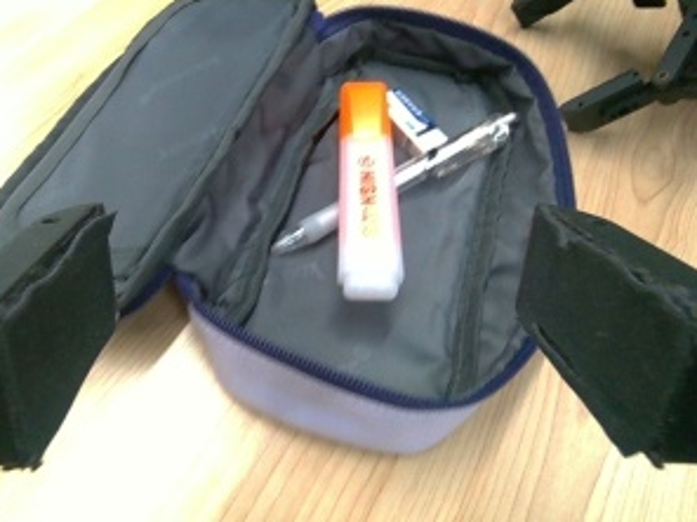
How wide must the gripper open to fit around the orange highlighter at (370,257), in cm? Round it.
2 cm
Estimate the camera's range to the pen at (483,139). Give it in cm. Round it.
25 cm
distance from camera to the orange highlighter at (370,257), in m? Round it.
0.20 m
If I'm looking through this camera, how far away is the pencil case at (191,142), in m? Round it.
0.22 m
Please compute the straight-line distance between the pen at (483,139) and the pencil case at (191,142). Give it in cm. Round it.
14 cm
